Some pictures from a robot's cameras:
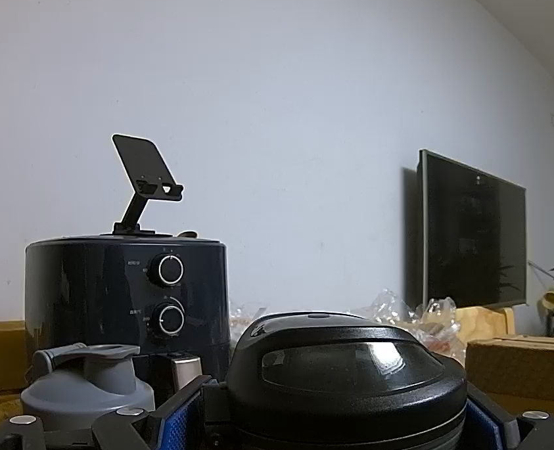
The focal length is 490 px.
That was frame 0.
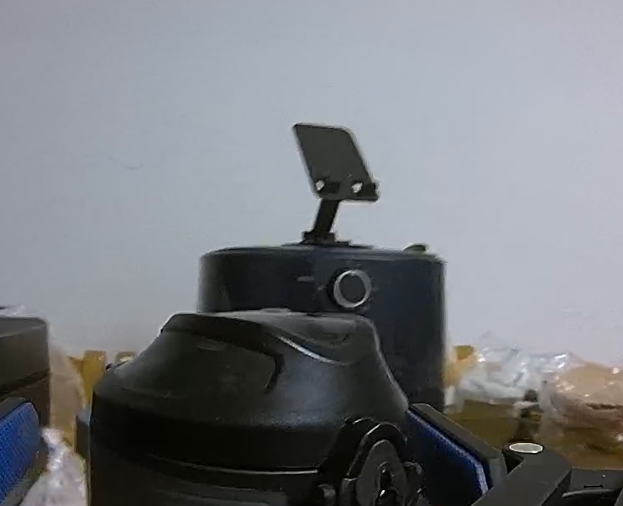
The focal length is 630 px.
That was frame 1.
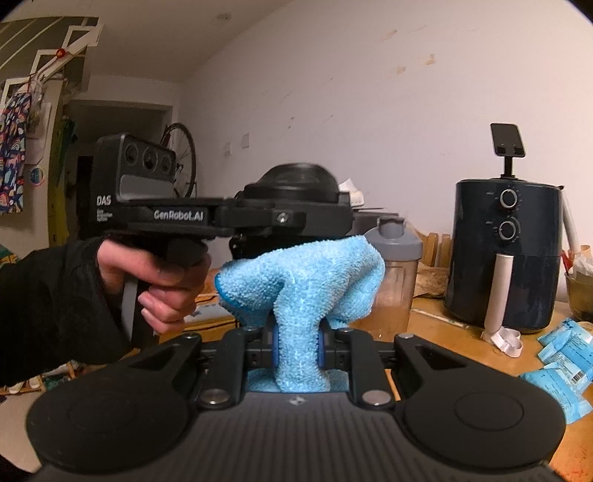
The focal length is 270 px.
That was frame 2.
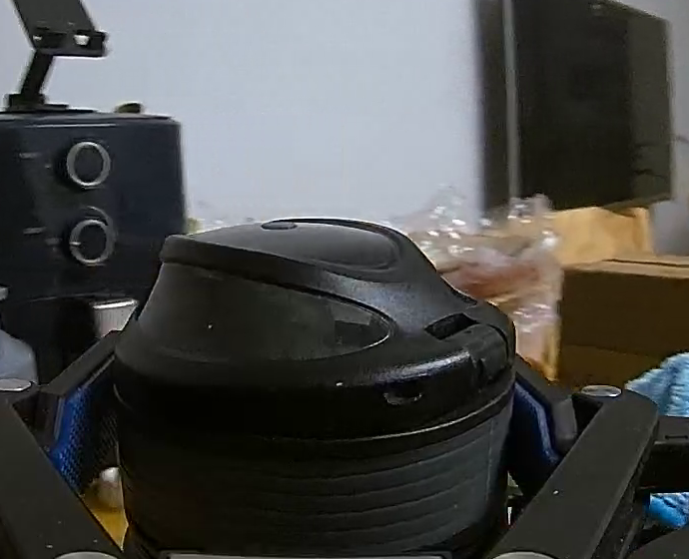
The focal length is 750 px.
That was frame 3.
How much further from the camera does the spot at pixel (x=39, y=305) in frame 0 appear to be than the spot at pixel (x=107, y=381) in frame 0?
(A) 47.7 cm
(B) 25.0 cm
B
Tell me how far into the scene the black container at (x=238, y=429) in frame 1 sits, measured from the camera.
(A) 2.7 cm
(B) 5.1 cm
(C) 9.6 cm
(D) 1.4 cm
C
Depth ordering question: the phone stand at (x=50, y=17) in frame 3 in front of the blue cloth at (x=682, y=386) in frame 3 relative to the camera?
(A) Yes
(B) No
B
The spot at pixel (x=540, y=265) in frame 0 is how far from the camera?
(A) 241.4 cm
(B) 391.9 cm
A
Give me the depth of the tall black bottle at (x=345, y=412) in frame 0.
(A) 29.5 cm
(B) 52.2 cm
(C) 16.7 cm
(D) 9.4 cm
D
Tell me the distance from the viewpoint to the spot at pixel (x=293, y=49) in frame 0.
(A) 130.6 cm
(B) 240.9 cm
A
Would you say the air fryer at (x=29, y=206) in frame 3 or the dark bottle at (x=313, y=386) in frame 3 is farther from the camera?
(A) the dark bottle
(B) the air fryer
B
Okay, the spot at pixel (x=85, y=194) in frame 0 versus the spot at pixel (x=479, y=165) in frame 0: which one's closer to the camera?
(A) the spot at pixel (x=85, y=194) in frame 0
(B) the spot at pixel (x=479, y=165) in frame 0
A
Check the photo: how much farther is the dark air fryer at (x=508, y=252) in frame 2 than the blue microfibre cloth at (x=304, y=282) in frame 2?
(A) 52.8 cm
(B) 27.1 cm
B
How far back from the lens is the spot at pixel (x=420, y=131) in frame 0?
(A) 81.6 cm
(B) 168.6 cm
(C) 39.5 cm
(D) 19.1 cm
B
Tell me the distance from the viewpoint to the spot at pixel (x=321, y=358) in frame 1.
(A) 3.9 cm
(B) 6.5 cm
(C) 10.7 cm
C
